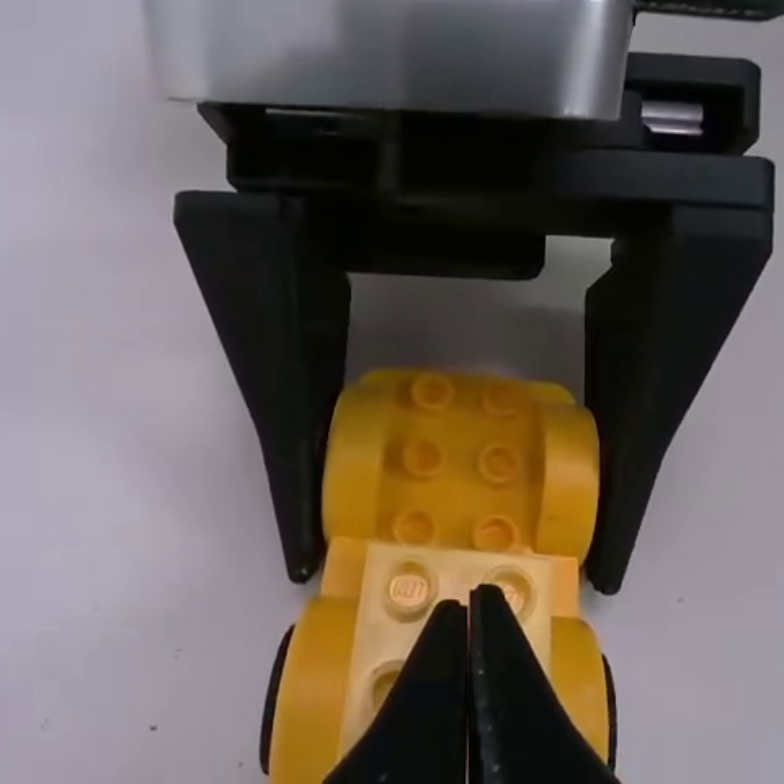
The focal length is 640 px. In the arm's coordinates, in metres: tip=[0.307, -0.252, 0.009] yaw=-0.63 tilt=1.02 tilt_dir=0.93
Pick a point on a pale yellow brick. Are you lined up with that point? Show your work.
Pale yellow brick: pixel (461, 572)
Spot straight below the gripper: (465, 679)
Error right in the picture ~ -0.001 m
Error up in the picture ~ 0.010 m
Picture right, in the arm's axes = (cos(yaw), sin(yaw)) = (cos(-0.63), sin(-0.63)) = (0.808, -0.589)
Picture up, in the arm's axes = (-sin(yaw), cos(yaw)) = (0.589, 0.808)
Move = error right * picture right + error up * picture up = -0.001 * (0.808, -0.589) + 0.010 * (0.589, 0.808) = (0.005, 0.009) m
Goal = tip + move = (0.307, -0.252) + (0.005, 0.009) = (0.312, -0.243) m
Length of the move = sqrt(0.005**2 + 0.009**2) = 0.010 m
Lined up (within 0.02 m)? 0.010 < 0.02, so yes
